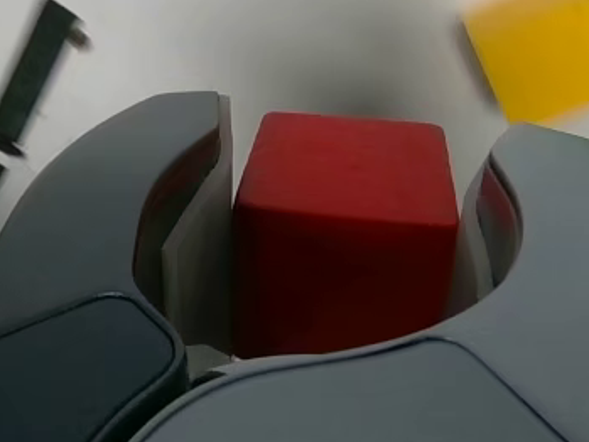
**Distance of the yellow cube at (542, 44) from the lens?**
Roughly 23.4 cm

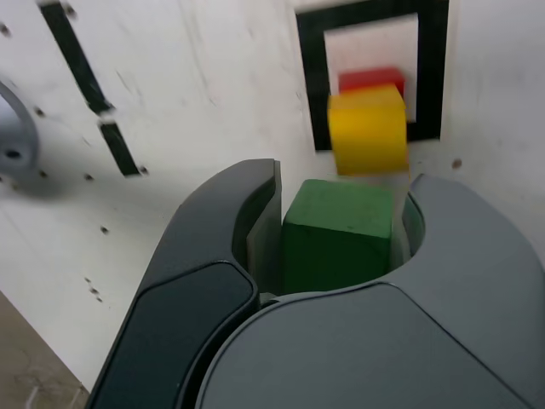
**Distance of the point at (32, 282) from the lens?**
Roughly 46.4 cm

